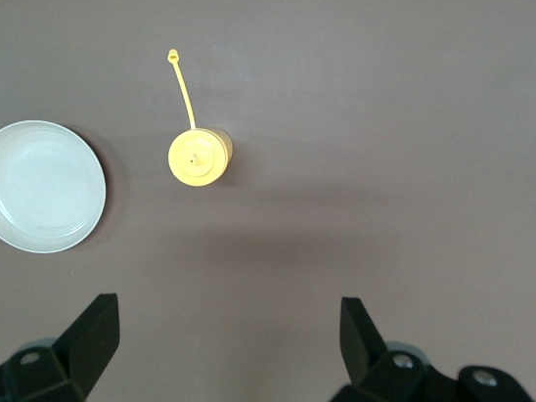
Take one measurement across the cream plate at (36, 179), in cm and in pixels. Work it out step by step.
Real span ≈ 19.7 cm
Edges: (38, 121), (38, 252)
Span in the image = 252 − 121 = 131 px
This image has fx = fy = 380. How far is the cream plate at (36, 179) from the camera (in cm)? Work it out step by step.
Depth = focal length × real span / span in the image = 380 × 19.7 / 131 = 57.1 cm
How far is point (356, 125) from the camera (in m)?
0.564
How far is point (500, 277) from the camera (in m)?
0.588
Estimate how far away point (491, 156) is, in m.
0.568
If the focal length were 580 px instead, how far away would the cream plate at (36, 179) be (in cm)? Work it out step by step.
Depth = focal length × real span / span in the image = 580 × 19.7 / 131 = 87.2 cm
